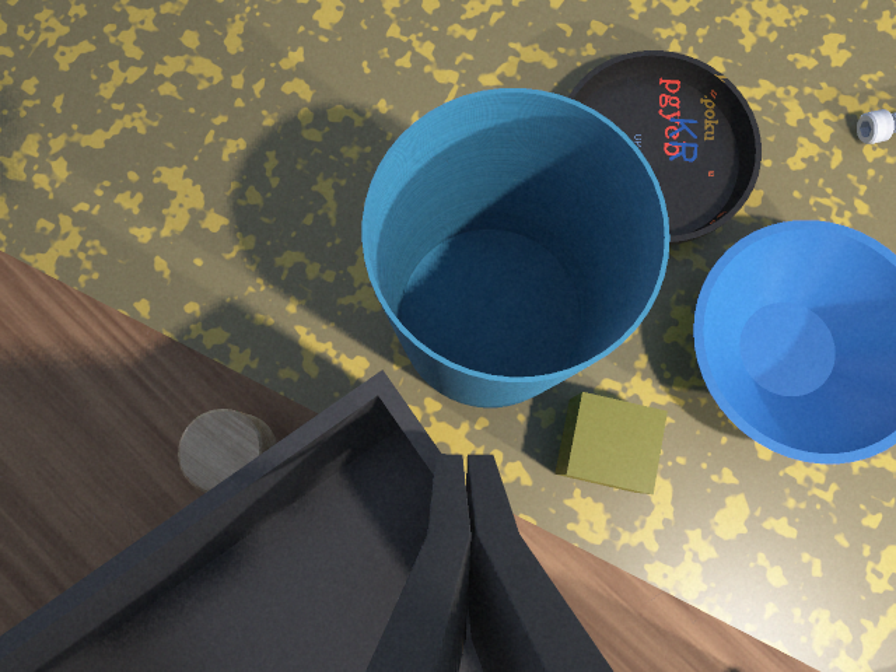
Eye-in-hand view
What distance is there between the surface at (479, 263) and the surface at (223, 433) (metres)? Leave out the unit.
0.111
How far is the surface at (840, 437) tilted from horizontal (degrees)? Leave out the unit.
48
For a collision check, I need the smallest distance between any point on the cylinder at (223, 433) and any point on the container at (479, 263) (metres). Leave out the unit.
0.057
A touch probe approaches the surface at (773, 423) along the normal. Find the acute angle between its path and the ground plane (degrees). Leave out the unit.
44
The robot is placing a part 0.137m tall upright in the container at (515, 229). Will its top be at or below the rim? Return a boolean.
false
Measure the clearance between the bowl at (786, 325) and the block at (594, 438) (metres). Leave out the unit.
0.016
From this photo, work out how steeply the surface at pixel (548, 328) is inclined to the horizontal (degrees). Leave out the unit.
0
